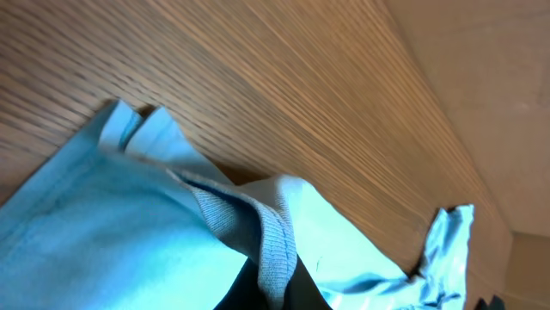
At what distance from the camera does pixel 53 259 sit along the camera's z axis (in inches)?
4.93

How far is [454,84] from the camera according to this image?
1.147 feet

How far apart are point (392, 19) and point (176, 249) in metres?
0.293

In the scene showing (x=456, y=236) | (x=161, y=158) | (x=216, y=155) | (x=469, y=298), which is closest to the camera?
(x=161, y=158)

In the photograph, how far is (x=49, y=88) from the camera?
120 mm

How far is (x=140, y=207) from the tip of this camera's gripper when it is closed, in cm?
8.6

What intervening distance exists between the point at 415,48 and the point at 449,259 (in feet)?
1.026

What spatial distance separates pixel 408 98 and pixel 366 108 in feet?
0.287

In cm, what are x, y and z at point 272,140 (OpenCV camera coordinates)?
(-0.2, -1.1, 20.2)

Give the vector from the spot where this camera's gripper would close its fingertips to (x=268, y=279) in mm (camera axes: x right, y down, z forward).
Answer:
(-1, -3, -26)

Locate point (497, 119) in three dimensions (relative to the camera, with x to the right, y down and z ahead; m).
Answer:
(0.304, -0.050, 0.380)

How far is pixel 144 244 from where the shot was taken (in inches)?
5.83

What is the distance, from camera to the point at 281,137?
0.207 metres

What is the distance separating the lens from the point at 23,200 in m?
0.117

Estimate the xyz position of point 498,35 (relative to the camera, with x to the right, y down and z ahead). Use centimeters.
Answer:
(21.5, -11.6, 26.8)

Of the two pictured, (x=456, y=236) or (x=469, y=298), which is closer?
(x=456, y=236)

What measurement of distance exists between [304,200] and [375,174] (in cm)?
11.5

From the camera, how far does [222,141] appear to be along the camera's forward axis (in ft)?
0.579

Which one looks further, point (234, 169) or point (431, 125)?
point (431, 125)

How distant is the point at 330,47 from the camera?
23.2 centimetres

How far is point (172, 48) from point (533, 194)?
701 millimetres

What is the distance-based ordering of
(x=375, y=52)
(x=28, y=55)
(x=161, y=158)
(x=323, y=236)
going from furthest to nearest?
(x=375, y=52), (x=323, y=236), (x=161, y=158), (x=28, y=55)

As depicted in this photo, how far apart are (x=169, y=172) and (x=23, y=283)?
0.076 m

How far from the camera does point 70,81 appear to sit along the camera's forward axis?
12.5 cm

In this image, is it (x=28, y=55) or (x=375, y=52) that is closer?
(x=28, y=55)

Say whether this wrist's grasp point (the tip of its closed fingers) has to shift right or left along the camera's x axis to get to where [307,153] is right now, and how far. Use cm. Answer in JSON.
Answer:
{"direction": "right", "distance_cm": 2.6}

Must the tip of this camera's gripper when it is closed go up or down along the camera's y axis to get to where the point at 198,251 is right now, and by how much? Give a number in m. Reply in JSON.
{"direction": "down", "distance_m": 0.024}
